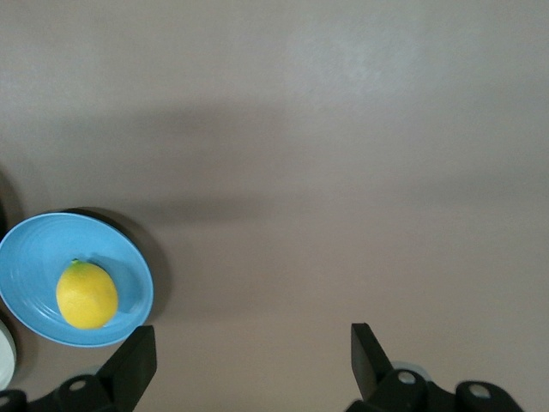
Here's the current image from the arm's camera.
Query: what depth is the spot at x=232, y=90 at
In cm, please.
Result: 38 centimetres.
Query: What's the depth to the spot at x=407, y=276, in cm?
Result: 46 centimetres.
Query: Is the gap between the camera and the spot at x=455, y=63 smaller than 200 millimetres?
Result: No.
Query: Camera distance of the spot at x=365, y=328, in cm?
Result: 14 centimetres.
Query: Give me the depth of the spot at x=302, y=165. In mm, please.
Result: 405 millimetres.
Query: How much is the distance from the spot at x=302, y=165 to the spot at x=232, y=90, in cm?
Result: 12 centimetres.
